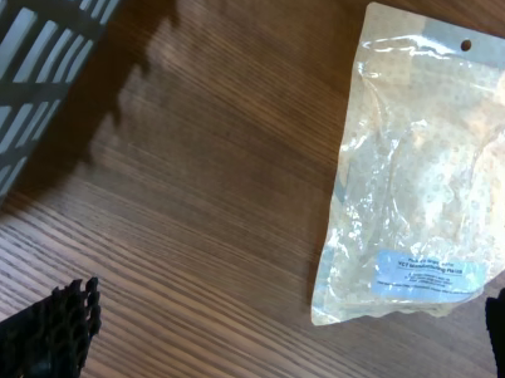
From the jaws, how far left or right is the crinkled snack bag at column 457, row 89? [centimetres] 11.9 cm to the right
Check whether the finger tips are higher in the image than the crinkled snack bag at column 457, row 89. no
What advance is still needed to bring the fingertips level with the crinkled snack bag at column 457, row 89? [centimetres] 21.2 cm
